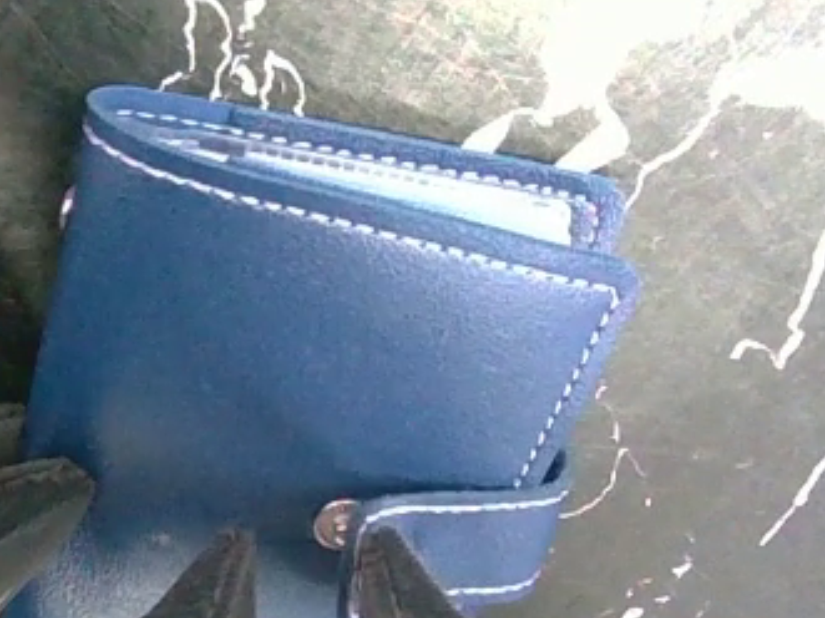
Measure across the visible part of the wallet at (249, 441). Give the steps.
True size ≈ 8.0 cm
Opposite edges: (31, 397), (558, 503)
Size in pixels = √((558 - 31)² + (503 - 397)²) = 538 px
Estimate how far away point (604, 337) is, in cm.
15.1
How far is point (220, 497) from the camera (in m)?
0.161
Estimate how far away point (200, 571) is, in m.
0.126
